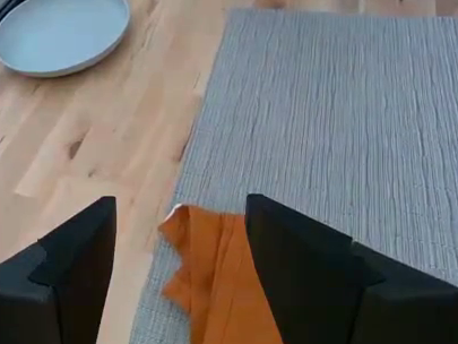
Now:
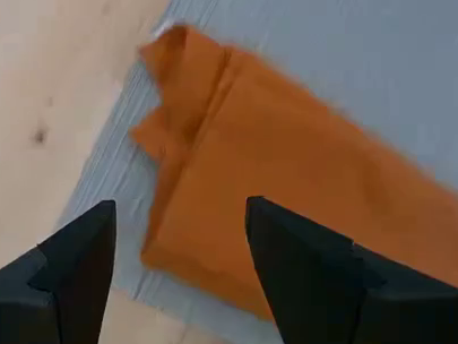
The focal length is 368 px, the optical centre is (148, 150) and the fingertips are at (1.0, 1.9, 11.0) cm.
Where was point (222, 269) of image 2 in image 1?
out of view
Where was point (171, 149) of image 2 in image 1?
[195, 301]
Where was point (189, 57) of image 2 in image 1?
[195, 228]
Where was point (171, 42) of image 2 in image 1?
[181, 219]
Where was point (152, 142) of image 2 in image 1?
[180, 296]
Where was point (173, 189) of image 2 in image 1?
[204, 334]
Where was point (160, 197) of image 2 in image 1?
[195, 343]
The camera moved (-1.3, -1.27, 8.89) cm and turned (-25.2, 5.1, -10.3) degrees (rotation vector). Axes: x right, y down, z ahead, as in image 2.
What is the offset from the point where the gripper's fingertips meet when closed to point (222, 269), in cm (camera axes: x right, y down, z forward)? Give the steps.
Same point in image 1: out of view, so can't triangulate
Estimated depth ≈ 20.3 cm
Right of the camera = (x - centre x) * depth / focal length = (222 - 148) * 20.3 / 368 = 4.1 cm
Down from the camera = (y - centre y) * depth / focal length = (269 - 150) * 20.3 / 368 = 6.6 cm
Offset = (right, down, depth) - fingertips = (4.1, 6.6, 20.3) - (1.0, 1.9, 11.0) = (3.1, 4.7, 9.3) cm
Between the fingers? no
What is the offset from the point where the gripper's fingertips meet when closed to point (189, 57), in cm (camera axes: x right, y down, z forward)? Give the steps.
Same point in image 1: (195, 228)
Lens distortion: small
With the camera's turn undone = (195, 228) rotated by (25.2, -5.1, 10.3) degrees = (162, 68)
Parallax in x = 162 - 189 = -27 px
Pixels from centre = 162 - 148 = 14 px
Depth = (focal length * move right - pixels from centre * move ahead) / parallax = (368 * (-1.3) - 14 * 8.89) / (-27) = (-478.4 - 124.46) / (-27) = -602.86 / (-27) = 22.3 cm
Right of the camera = (x - centre x) * depth / focal length = (189 - 148) * 22.3 / 368 = 2.5 cm
Down from the camera = (y - centre y) * depth / focal length = (57 - 150) * 22.3 / 368 = -5.6 cm
Offset = (right, down, depth) - fingertips = (2.5, -5.6, 22.3) - (1.0, 1.9, 11.0) = (1.5, -7.5, 11.3) cm
Between the fingers? no
